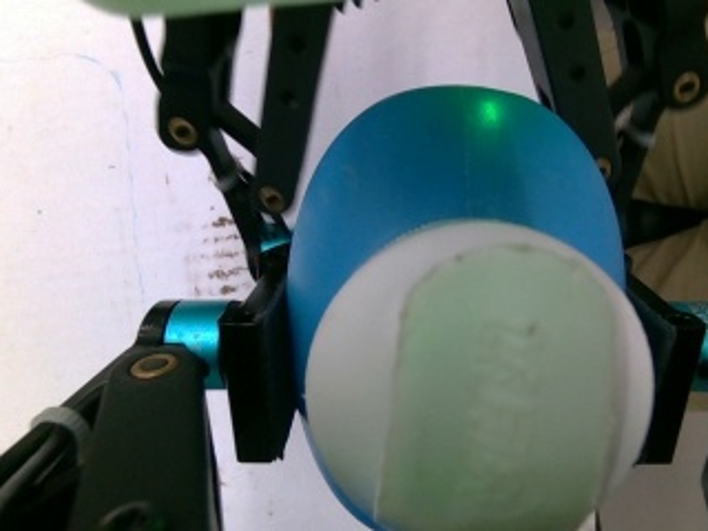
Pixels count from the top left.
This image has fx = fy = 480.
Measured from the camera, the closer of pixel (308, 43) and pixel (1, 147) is pixel (308, 43).
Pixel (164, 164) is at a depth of thirteen inches.
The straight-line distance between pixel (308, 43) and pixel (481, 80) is nine inches.
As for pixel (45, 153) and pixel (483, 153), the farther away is pixel (45, 153).
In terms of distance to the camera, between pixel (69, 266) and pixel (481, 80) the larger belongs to pixel (69, 266).
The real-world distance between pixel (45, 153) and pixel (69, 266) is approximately three inches.
